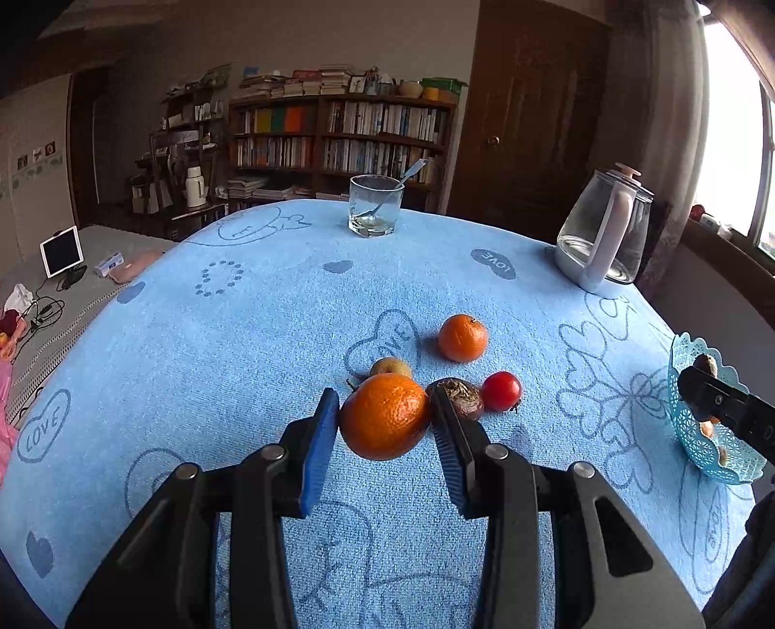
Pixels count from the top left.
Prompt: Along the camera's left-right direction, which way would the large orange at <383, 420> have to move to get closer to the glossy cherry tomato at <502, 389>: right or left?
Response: right

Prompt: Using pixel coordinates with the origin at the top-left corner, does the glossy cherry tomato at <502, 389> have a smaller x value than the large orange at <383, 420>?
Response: no

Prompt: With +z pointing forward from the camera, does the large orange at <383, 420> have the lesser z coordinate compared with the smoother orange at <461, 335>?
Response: yes

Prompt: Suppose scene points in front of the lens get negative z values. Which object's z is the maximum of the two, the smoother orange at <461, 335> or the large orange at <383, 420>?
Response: the large orange

